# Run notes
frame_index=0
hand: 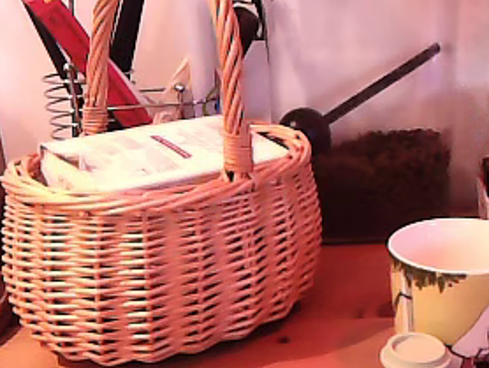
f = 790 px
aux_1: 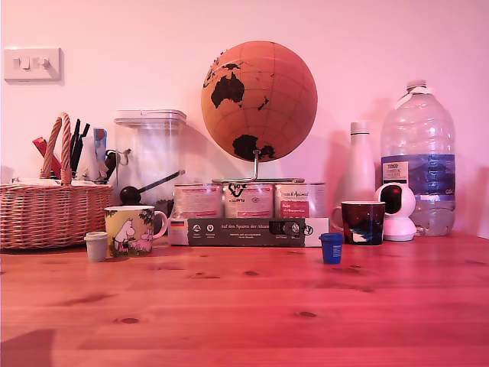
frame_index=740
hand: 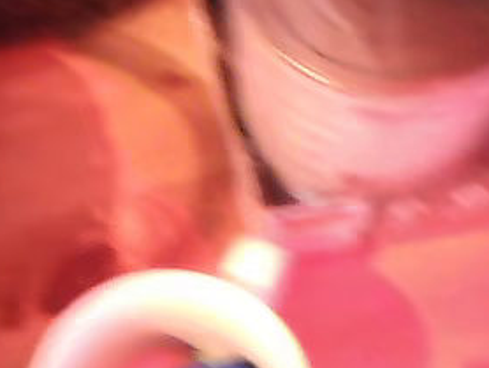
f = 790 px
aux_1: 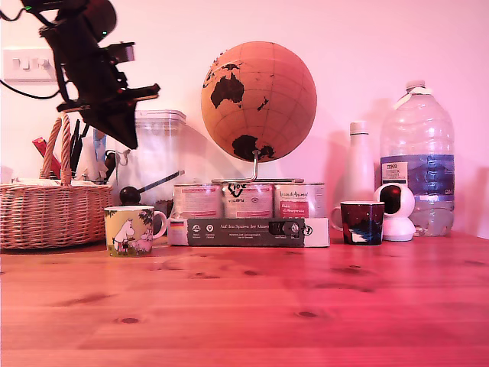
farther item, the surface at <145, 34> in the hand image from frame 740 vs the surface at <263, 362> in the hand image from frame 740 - The surface at <145, 34> in the hand image from frame 740
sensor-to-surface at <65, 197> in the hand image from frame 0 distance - 46.5 cm
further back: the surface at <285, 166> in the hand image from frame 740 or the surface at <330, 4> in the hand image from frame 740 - The surface at <285, 166> in the hand image from frame 740
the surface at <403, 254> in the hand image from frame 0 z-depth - 46.8 cm
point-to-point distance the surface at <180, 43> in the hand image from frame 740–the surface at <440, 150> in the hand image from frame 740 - 15.6 cm
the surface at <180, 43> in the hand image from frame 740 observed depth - 38.3 cm
